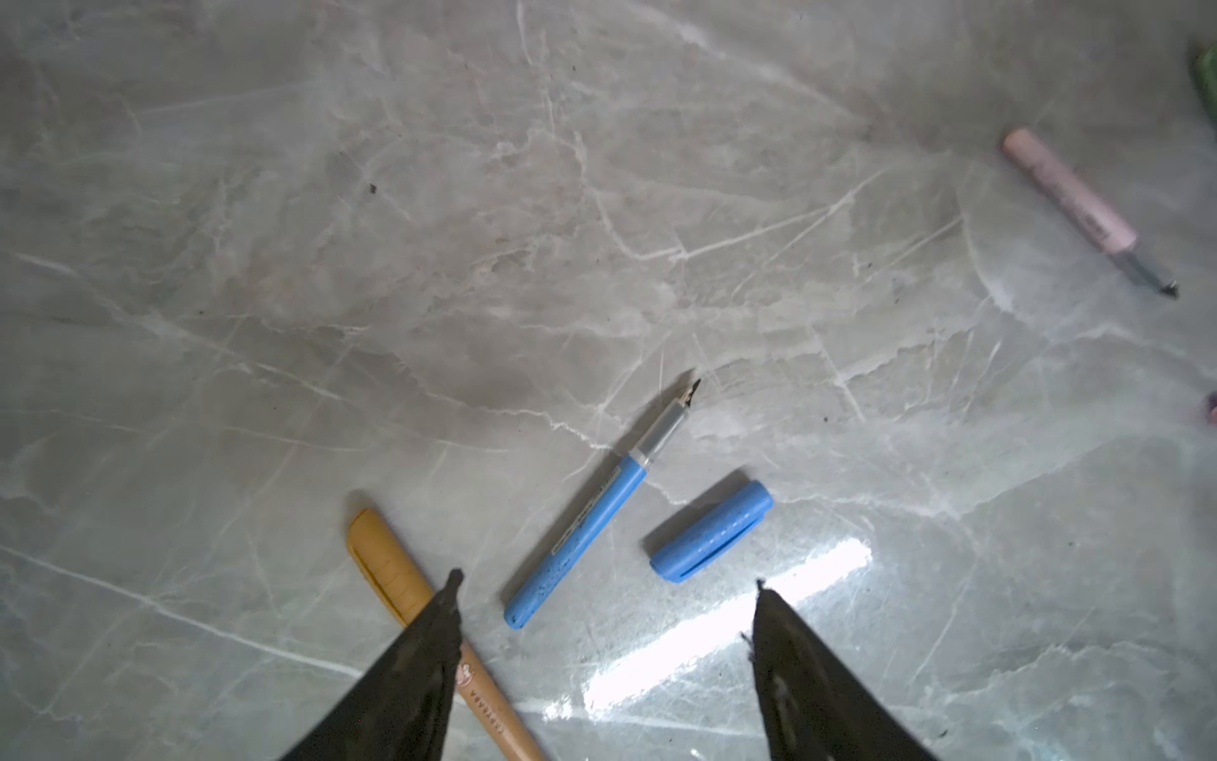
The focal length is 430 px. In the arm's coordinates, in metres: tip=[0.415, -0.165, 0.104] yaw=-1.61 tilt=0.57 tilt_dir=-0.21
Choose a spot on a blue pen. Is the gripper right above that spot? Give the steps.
Blue pen: at (627, 477)
Spot straight below the gripper: (580, 528)
Offset right in the image ≈ 0.020 m
Offset up in the image ≈ 0.019 m
Image right, in the arm's axes = (cos(yaw), sin(yaw)) = (cos(-1.61), sin(-1.61)) = (-0.039, -0.999)
Image up, in the arm's axes = (-sin(yaw), cos(yaw)) = (0.999, -0.039)
Move = offset right × image right + offset up × image up = 0.020 × (-0.039, -0.999) + 0.019 × (0.999, -0.039) = (0.018, -0.021) m
Goal = tip + move = (0.415, -0.165) + (0.018, -0.021) = (0.433, -0.186) m
Distance to move = √(0.018² + (-0.021)²) = 0.028 m
Lined up (within 0.02 m)? 0.028 ≥ 0.02, so no
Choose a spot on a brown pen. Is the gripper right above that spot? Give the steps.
Brown pen: at (390, 572)
Spot straight below the gripper: (580, 528)
Offset right in the image ≈ -0.074 m
Offset up in the image ≈ -0.014 m
Image right, in the arm's axes = (cos(yaw), sin(yaw)) = (cos(-1.61), sin(-1.61)) = (-0.039, -0.999)
Image up, in the arm's axes = (-sin(yaw), cos(yaw)) = (0.999, -0.039)
Move = offset right × image right + offset up × image up = -0.074 × (-0.039, -0.999) + (-0.014) × (0.999, -0.039) = (-0.011, 0.074) m
Goal = tip + move = (0.415, -0.165) + (-0.011, 0.074) = (0.404, -0.091) m
Distance to move = √((-0.011)² + 0.074²) = 0.075 m
Lined up (within 0.02 m)? 0.075 ≥ 0.02, so no
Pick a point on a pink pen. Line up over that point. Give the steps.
Pink pen: at (1100, 223)
Spot straight below the gripper: (580, 528)
Offset right in the image ≈ 0.267 m
Offset up in the image ≈ 0.135 m
Image right, in the arm's axes = (cos(yaw), sin(yaw)) = (cos(-1.61), sin(-1.61)) = (-0.039, -0.999)
Image up, in the arm's axes = (-sin(yaw), cos(yaw)) = (0.999, -0.039)
Move = offset right × image right + offset up × image up = 0.267 × (-0.039, -0.999) + 0.135 × (0.999, -0.039) = (0.124, -0.272) m
Goal = tip + move = (0.415, -0.165) + (0.124, -0.272) = (0.539, -0.437) m
Distance to move = √(0.124² + (-0.272)²) = 0.299 m
Lined up to begin with (within 0.02 m)? 0.299 ≥ 0.02, so no
